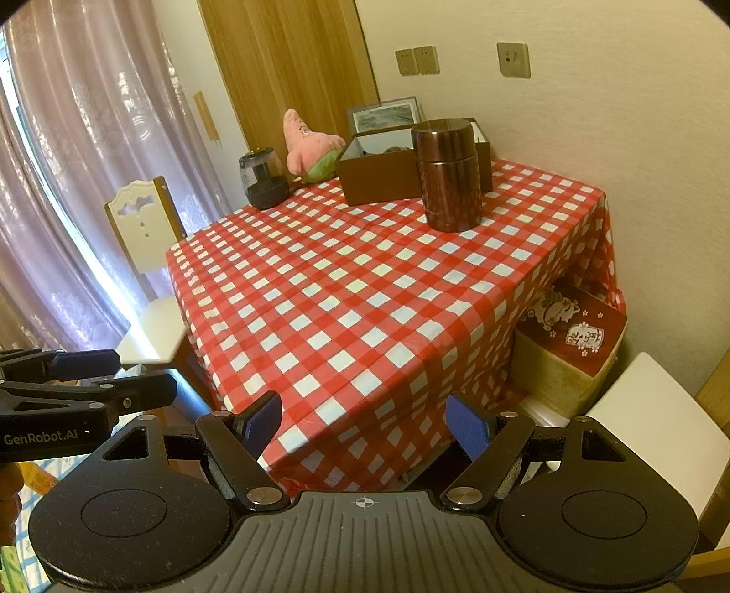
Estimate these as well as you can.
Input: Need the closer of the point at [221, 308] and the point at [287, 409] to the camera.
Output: The point at [287, 409]
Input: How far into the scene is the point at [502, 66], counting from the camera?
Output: About 61 cm
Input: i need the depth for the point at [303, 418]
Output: About 38 cm
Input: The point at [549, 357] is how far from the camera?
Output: About 63 cm
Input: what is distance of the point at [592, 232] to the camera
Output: About 63 cm
